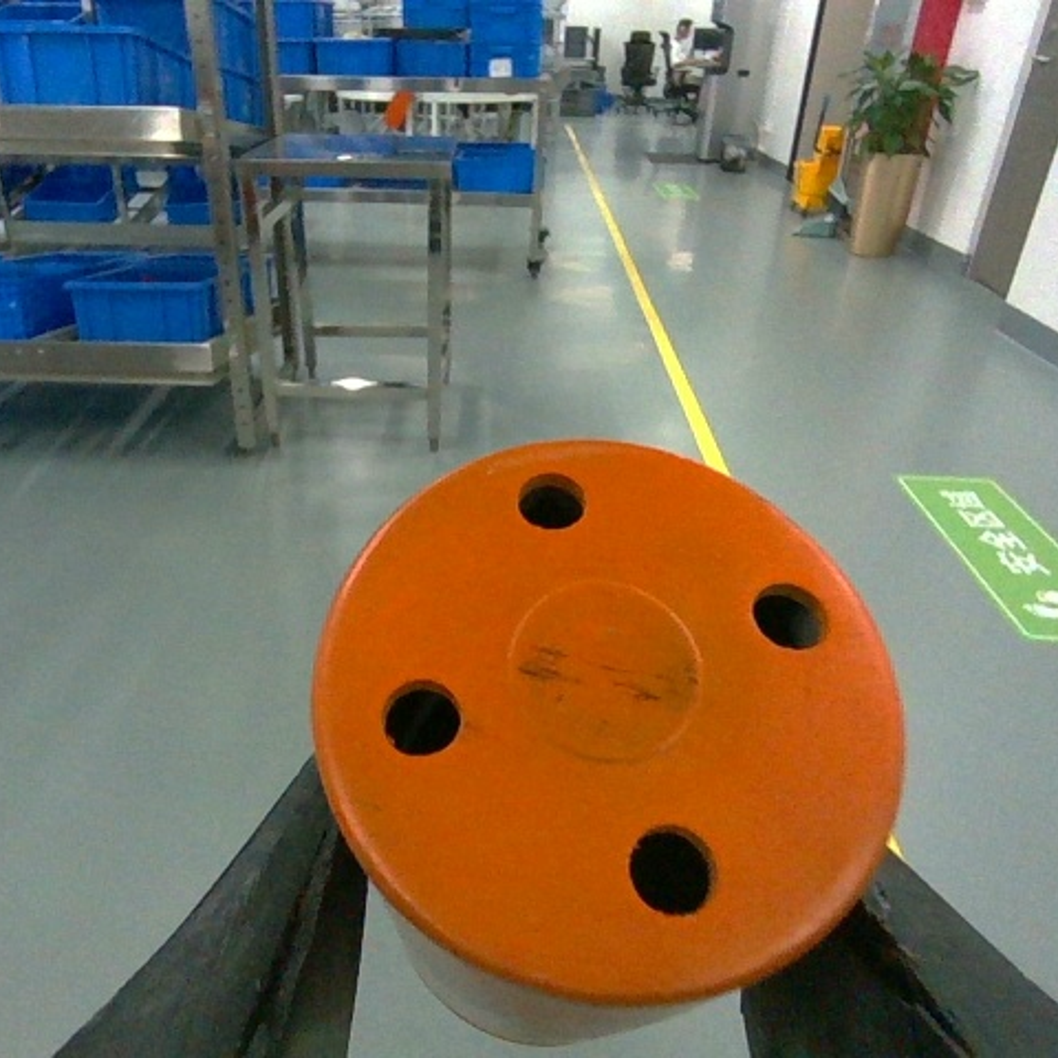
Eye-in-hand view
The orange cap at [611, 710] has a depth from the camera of 6.5 cm.
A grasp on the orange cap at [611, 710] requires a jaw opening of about 4.5 cm.
